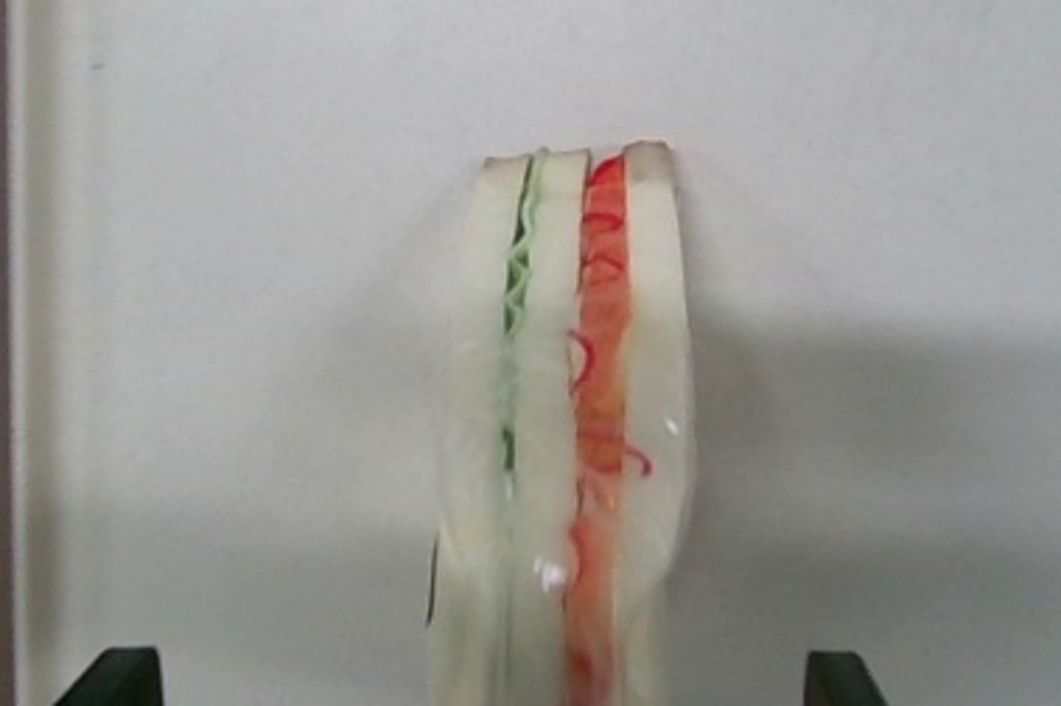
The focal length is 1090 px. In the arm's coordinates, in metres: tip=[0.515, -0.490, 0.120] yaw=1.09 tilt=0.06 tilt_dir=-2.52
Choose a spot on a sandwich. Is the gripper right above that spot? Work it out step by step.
Sandwich: at (566, 472)
Spot straight below the gripper: (516, 576)
Error right in the picture ≈ 0.009 m
Error up in the picture ≈ 0.017 m
Picture right, in the arm's axes = (cos(yaw), sin(yaw)) = (cos(1.09), sin(1.09)) = (0.462, 0.887)
Picture up, in the arm's axes = (-sin(yaw), cos(yaw)) = (-0.887, 0.462)
Move = error right * picture right + error up * picture up = 0.009 * (0.462, 0.887) + 0.017 * (-0.887, 0.462) = (-0.011, 0.016) m
New position = tip + move = (0.515, -0.490) + (-0.011, 0.016) = (0.504, -0.474) m
Distance to move = sqrt((-0.011)^2 + 0.016^2) = 0.019 m
Lined up (within 0.02 m)? 0.019 < 0.02, so yes
